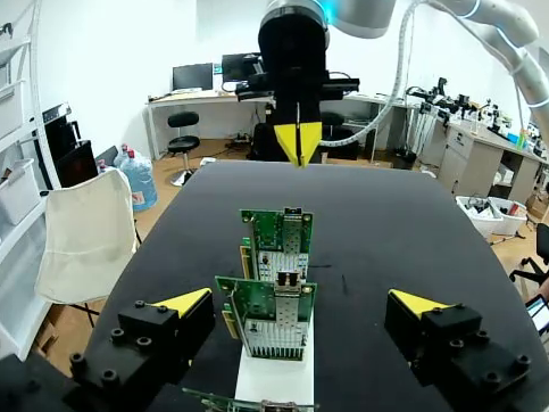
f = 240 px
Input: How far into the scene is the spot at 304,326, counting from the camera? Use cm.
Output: about 16.5 centimetres
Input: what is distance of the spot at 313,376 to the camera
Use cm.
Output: about 20.7 centimetres
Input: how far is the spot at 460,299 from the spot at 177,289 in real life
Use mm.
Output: about 424 millimetres
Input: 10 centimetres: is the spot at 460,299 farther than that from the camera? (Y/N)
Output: Y
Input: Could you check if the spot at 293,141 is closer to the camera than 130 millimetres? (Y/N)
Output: N
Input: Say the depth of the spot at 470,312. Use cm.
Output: about 5.8 centimetres
